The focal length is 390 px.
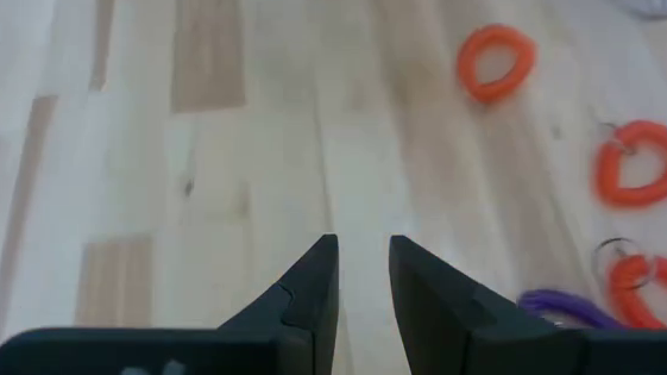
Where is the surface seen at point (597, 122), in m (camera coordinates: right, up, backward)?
(0.155, 0.038, -0.227)

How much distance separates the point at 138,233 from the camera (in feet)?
0.664

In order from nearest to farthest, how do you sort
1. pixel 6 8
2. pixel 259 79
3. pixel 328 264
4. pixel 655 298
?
pixel 328 264 → pixel 655 298 → pixel 259 79 → pixel 6 8

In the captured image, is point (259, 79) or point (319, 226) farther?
point (259, 79)

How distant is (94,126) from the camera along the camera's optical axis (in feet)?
0.747

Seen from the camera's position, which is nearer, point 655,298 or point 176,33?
point 655,298

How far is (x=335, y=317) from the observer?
88 mm

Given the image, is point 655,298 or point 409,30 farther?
point 409,30

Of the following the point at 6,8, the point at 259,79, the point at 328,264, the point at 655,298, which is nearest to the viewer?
the point at 328,264

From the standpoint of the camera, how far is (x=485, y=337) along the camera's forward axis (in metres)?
0.056

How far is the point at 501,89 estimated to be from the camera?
0.753ft

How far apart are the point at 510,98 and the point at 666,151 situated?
3.47 inches

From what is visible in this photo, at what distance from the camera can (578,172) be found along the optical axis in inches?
8.45

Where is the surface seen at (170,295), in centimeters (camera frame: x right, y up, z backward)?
(-8.1, -5.4, -19.0)

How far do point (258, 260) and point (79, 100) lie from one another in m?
0.155

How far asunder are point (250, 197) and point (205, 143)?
44 mm

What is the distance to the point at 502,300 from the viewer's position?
0.069m

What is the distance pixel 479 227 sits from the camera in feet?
0.666

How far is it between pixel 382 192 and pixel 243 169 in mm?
78

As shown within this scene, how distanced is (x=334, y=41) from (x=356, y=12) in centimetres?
2.9

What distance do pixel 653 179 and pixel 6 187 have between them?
1.176 ft

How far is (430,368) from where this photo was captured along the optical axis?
76 mm

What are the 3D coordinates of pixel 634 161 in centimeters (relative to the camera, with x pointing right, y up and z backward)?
(16.6, 1.5, -21.4)
